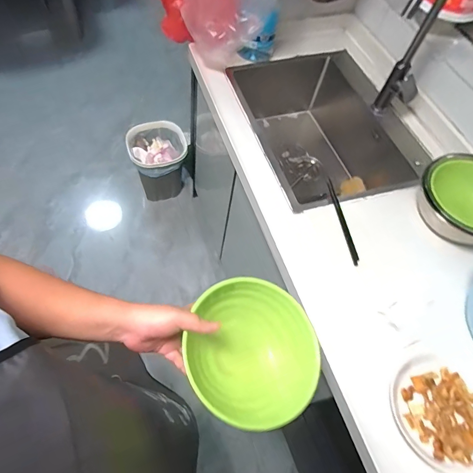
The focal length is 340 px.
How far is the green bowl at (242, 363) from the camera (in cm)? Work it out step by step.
Opposite edges: (251, 277), (251, 431)
Physical size ≈ 21.9 cm
Size in the image = 431 - 277 = 154 px
Distance from the camera = focal length * physical size / size in the image = 340 * 21.9 / 154 = 48.4 cm
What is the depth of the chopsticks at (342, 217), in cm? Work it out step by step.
Opposite edges: (327, 179), (358, 266)
Physical size ≈ 22.2 cm
Size in the image = sqrt((358 - 327)^2 + (266 - 179)^2) = 92 px
Distance from the camera = focal length * physical size / size in the image = 340 * 22.2 / 92 = 82.0 cm
